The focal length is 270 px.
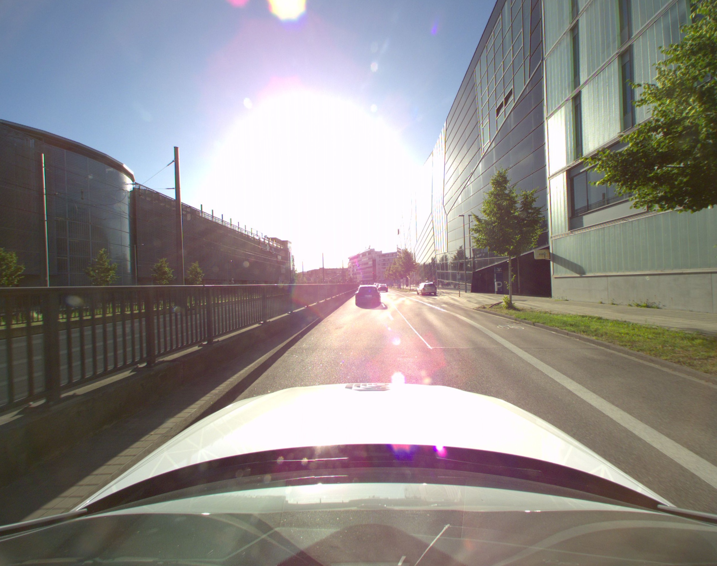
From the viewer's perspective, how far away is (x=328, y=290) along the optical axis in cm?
1829

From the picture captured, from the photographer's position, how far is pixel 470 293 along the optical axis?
26.9 metres

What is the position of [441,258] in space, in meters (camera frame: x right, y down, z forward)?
(16.19, -4.64, 56.05)

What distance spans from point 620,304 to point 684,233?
11.1 ft

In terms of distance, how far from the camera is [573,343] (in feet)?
21.0

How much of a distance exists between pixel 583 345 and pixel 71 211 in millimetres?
62789

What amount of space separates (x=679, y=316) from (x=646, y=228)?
4368mm

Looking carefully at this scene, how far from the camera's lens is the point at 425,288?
103 ft

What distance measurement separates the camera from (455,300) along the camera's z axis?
20.3 metres

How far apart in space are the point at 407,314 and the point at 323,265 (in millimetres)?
54761

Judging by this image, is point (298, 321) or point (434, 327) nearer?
point (434, 327)

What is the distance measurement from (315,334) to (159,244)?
6803cm

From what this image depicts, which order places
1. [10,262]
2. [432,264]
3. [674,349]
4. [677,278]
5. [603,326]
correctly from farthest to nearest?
[432,264], [10,262], [677,278], [603,326], [674,349]

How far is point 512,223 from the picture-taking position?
12.3m

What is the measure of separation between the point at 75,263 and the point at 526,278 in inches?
2450

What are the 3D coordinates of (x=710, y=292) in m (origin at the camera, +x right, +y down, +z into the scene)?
(11.38, 0.37, 8.80)

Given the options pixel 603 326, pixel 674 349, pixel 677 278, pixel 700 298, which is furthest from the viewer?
pixel 677 278

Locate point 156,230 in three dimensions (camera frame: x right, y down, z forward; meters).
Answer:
(-46.40, -11.21, 60.26)

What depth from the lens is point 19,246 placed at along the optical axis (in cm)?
3738

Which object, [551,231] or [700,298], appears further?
[551,231]

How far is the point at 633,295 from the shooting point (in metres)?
11.4

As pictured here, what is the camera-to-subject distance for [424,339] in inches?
278

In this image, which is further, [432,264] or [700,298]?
[432,264]
